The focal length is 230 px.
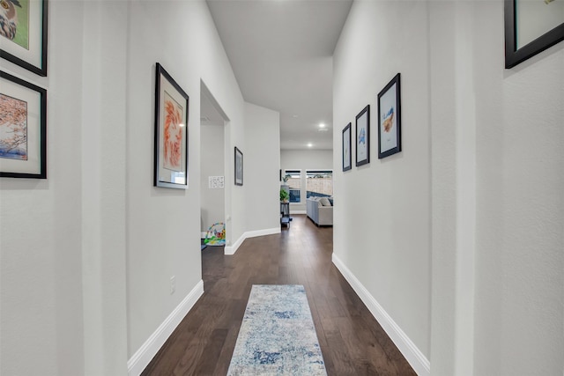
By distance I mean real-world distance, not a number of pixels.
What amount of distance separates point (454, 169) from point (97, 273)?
5.44 ft

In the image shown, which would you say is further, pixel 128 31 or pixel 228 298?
pixel 228 298

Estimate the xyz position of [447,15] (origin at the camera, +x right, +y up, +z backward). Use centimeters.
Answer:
(75, 79, -107)

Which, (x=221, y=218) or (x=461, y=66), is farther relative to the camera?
(x=221, y=218)

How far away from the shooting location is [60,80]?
38.1 inches

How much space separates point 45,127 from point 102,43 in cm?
47

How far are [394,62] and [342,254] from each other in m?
2.12

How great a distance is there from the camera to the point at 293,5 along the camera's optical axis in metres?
2.47

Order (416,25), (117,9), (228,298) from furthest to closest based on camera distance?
(228,298) → (416,25) → (117,9)

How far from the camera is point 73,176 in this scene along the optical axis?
1018mm

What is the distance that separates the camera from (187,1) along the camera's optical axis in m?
1.97

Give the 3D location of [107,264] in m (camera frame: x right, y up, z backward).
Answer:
(-0.81, -0.36, -1.09)

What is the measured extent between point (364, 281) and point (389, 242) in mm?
650

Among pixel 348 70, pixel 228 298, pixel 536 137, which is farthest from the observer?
pixel 348 70

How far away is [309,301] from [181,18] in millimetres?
2644

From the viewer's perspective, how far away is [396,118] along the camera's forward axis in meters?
1.57

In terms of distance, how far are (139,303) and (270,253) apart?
104 inches

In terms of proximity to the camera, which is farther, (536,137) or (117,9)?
(117,9)

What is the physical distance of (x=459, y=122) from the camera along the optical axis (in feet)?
3.33

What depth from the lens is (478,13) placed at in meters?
0.97

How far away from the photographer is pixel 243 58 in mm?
3484

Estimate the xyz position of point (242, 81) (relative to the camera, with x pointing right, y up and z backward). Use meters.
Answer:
(-0.71, 1.92, -4.22)

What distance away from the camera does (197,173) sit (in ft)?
7.58
